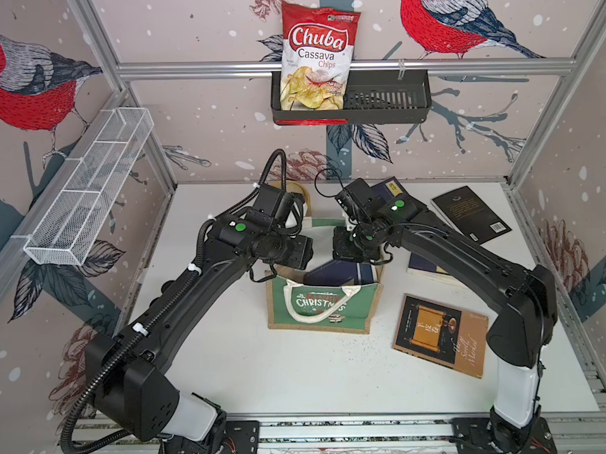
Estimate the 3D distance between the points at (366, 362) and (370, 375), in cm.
3.0
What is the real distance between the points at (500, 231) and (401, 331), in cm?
45.3
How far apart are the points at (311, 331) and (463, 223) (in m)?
0.562
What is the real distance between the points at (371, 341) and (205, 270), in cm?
53.4
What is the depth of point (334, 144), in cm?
117.4
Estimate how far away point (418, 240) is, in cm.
55.9
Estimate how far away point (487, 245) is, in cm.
105.8
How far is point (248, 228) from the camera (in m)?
0.550
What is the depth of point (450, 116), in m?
1.100
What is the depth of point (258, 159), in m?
1.226
